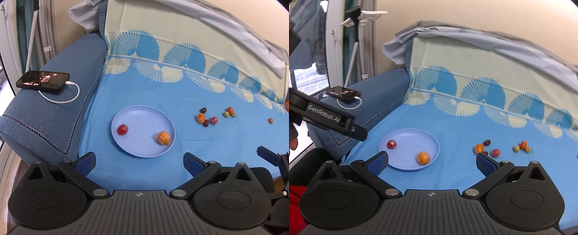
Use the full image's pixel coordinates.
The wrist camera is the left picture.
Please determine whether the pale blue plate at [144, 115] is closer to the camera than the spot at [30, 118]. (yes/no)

No.

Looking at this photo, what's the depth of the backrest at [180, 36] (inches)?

24.1in.

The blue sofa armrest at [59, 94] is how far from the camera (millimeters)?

286mm.

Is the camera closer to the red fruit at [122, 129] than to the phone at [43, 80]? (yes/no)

No.

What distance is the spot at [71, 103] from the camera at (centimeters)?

32.4cm.

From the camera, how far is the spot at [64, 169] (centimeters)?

7.6cm.

